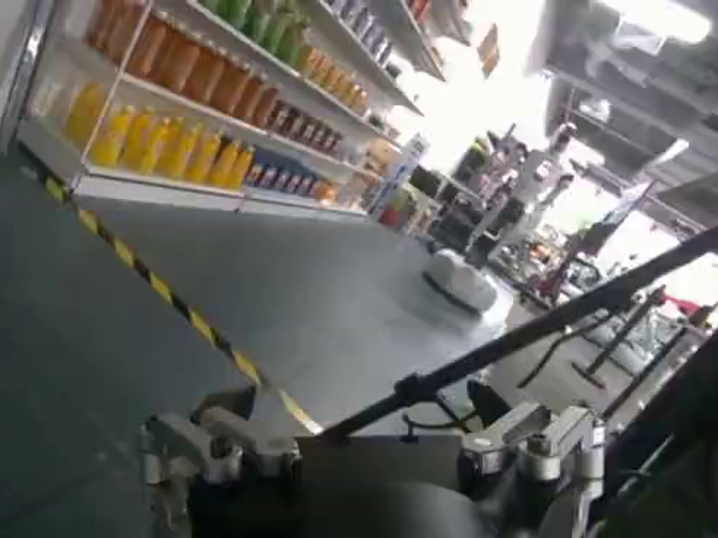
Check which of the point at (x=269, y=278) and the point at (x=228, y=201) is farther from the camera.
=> My answer is the point at (x=228, y=201).
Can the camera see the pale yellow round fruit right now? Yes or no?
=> no
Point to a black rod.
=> (x=572, y=307)
